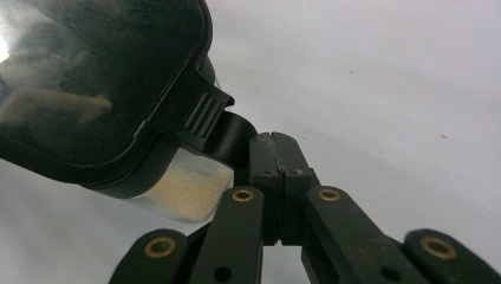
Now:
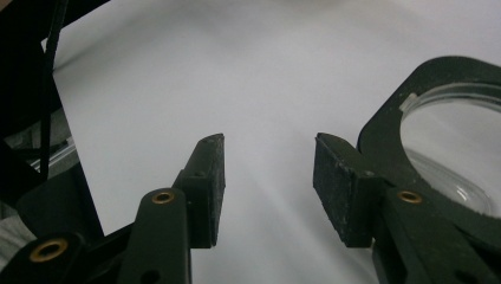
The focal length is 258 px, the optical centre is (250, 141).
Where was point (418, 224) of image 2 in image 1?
on the gripper
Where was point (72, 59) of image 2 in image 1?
out of view
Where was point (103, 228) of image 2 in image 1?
out of view
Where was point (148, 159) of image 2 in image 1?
out of view
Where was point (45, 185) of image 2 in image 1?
out of view
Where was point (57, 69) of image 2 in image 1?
out of view
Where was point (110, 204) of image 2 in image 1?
out of view
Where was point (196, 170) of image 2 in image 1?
on the gripper
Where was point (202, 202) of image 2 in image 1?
on the gripper
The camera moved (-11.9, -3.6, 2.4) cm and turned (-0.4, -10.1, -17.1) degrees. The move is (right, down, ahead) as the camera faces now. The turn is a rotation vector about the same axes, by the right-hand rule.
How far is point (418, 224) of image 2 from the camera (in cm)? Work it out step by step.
Match in image 1: it moves with the camera, so can't triangulate
Estimated depth ≈ 5.7 cm
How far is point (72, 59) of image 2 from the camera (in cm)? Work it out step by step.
Match in image 1: out of view, so can't triangulate
Estimated depth ≈ 34.1 cm
